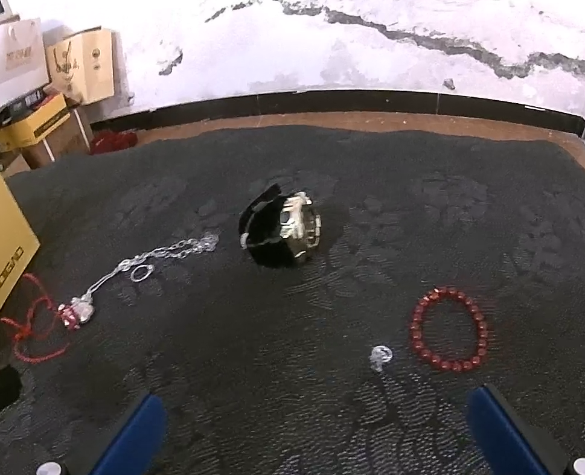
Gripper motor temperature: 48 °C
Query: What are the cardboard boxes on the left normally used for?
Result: They are normally used for packing, storing or shipping things.
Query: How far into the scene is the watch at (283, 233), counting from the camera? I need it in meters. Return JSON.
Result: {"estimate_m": 0.28}
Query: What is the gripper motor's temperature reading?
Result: 48 °C
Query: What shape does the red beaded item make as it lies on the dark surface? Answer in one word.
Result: Oval
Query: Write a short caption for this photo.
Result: Several pieces of jewelry are spread out on a dark patterned cloth in front of a cracked white wall.
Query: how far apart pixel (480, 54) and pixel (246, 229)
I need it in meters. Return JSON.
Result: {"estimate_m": 1.55}
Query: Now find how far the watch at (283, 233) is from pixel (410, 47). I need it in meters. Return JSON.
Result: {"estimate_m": 1.45}
